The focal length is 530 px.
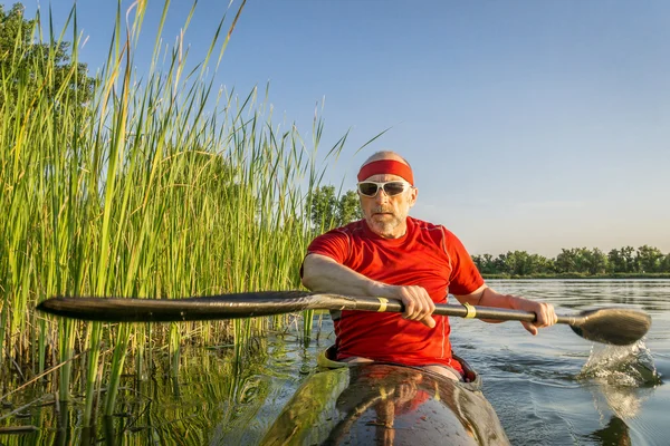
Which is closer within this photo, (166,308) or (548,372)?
(166,308)

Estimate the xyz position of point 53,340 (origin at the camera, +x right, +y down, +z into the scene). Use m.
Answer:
(-1.72, 0.72, 3.23)

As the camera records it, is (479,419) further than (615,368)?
No

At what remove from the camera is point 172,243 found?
3875 mm

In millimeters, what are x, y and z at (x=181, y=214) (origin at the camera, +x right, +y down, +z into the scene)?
(-1185, -65, 4082)

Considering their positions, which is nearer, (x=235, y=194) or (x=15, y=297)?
(x=15, y=297)

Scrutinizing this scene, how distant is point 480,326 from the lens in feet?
29.4

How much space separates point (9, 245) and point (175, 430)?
4.47 ft

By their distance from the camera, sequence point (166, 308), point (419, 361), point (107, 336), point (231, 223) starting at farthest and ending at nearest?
point (231, 223), point (107, 336), point (419, 361), point (166, 308)

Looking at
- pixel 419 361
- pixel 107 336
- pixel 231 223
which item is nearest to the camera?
pixel 419 361

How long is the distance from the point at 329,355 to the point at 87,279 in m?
1.64

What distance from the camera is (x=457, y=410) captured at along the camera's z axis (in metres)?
1.97

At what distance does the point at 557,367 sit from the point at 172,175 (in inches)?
172

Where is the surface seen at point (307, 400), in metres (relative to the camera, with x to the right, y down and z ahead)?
(-0.11, 0.72, 2.14)

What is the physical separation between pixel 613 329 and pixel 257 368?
9.74 ft

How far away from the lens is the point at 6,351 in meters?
3.53

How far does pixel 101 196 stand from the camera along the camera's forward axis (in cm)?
328

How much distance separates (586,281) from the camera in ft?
127

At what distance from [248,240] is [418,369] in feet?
9.85

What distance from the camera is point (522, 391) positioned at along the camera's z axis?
448cm

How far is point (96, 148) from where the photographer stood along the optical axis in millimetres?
2578

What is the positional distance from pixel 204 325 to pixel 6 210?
8.11 ft

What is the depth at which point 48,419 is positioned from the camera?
2883 millimetres
